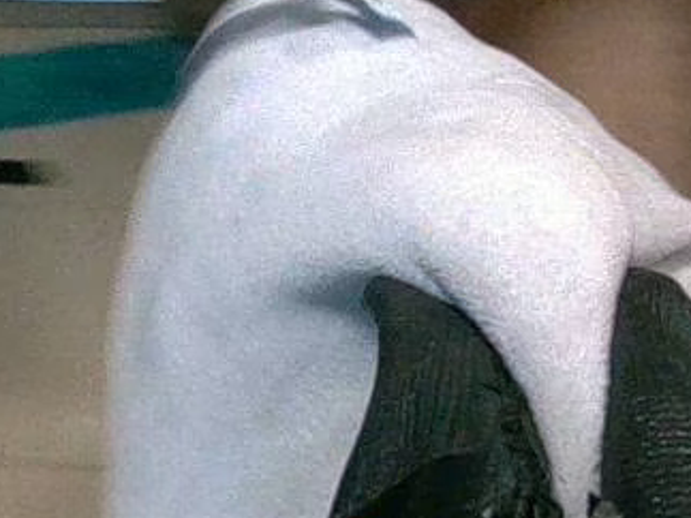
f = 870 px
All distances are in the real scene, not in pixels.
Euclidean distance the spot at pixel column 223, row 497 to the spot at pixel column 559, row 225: 6.7 centimetres.
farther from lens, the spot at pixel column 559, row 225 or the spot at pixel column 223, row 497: The spot at pixel column 223, row 497.
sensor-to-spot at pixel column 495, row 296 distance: 7.2 centimetres.
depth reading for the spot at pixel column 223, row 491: 12.1 centimetres.
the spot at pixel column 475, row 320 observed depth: 7.3 centimetres.
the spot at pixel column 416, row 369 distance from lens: 7.0 centimetres.
